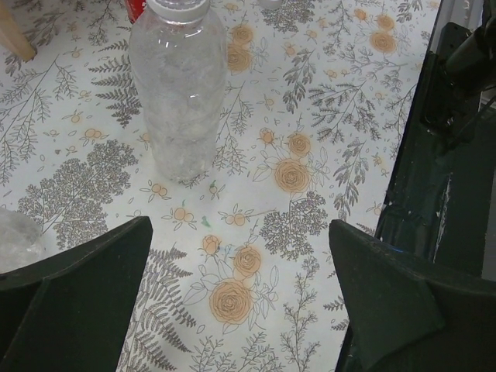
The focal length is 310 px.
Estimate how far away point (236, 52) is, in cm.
38.8
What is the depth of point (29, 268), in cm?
8.4
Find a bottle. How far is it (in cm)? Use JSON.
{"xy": [178, 54], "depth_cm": 16.5}
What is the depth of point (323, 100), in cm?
38.1
